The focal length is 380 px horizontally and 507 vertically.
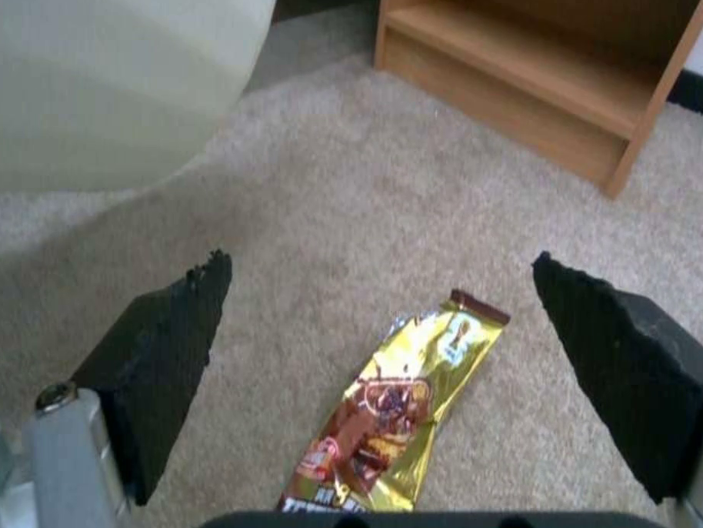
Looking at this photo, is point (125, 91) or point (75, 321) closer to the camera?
point (125, 91)

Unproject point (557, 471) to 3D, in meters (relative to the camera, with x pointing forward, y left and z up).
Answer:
(0.255, -0.143, -0.108)

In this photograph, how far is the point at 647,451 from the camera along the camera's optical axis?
81 mm

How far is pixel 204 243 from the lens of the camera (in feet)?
1.147

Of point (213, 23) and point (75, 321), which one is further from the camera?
point (75, 321)

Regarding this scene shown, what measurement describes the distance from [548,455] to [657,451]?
210 mm

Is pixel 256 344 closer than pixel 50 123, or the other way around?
pixel 50 123

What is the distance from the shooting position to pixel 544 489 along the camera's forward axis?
247 millimetres

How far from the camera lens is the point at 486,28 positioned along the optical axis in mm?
614

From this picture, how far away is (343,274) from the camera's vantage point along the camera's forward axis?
1.132ft

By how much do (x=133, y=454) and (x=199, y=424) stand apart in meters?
0.190

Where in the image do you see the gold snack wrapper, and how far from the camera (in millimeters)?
[400,399], 261 millimeters

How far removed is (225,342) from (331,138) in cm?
27.2

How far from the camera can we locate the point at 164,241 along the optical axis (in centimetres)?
34.7

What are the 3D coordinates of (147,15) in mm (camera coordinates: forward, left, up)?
(123, 67, 61)

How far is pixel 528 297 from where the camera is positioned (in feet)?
1.158

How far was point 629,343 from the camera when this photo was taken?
0.278 ft

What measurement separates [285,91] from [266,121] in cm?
7.9
